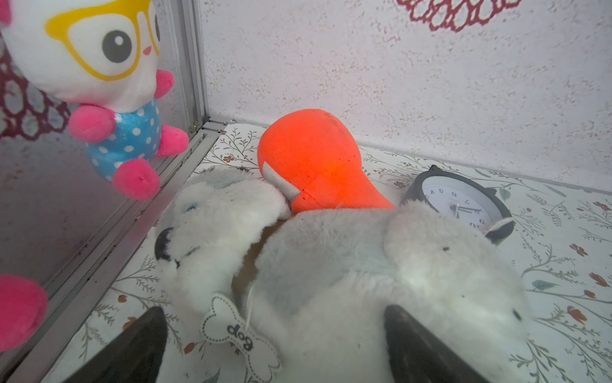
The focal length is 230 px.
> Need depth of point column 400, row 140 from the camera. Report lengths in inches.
17.5 inches
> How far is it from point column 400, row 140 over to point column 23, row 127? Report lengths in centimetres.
49.8 centimetres
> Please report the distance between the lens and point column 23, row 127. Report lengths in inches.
6.7 inches
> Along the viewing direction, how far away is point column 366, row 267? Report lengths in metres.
0.116 metres
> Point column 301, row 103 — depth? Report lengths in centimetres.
42.4 centimetres
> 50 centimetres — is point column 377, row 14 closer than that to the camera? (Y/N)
Y
